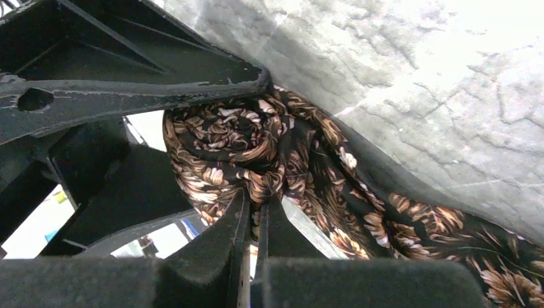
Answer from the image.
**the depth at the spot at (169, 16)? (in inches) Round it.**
~6 in

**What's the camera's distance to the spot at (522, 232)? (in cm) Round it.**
~10 cm

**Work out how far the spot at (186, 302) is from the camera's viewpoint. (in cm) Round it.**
~4 cm

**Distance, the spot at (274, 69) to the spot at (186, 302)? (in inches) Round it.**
~5 in

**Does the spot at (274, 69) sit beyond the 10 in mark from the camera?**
Nope

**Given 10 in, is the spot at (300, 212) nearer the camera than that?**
Yep

